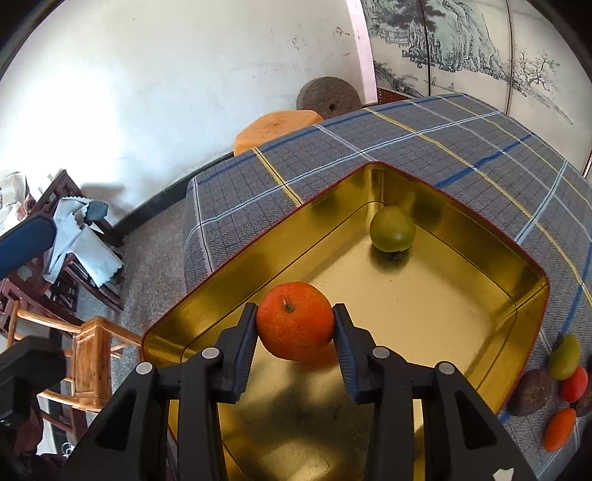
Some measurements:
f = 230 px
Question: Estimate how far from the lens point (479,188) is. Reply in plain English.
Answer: The depth is 7 in.

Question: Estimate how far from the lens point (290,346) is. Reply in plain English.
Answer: The depth is 4 in.

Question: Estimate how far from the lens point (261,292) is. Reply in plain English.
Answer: The depth is 7 in.

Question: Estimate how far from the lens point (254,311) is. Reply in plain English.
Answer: The depth is 4 in.

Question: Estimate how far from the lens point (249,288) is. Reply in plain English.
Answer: The depth is 7 in.

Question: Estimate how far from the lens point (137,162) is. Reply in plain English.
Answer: The depth is 47 in.

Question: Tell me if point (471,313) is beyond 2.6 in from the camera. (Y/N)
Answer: Y

